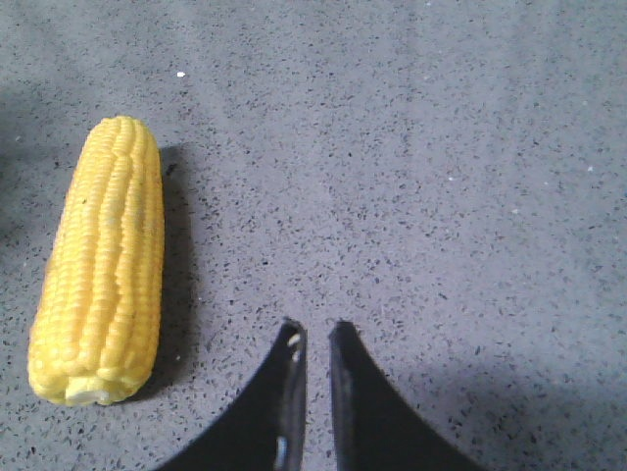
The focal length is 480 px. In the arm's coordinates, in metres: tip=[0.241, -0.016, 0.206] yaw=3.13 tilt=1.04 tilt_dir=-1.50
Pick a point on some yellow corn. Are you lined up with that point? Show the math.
Yellow corn: at (94, 333)
Where the gripper would land if it went straight down: (353, 454)
Offset right in the picture ≈ -0.092 m
Offset up in the picture ≈ 0.037 m
Picture right, in the arm's axes = (cos(yaw), sin(yaw)) = (cos(3.13), sin(3.13)) = (-1.000, 0.012)
Picture up, in the arm's axes = (-sin(yaw), cos(yaw)) = (-0.012, -1.000)
Move = offset right × picture right + offset up × picture up = -0.092 × (-1.000, 0.012) + 0.037 × (-0.012, -1.000) = (0.092, -0.038) m
Target = tip + move = (0.241, -0.016) + (0.092, -0.038) = (0.333, -0.054) m
Length of the move = √(0.092² + (-0.038)²) = 0.100 m
Lined up (within 0.02 m)? 0.100 ≥ 0.02, so no
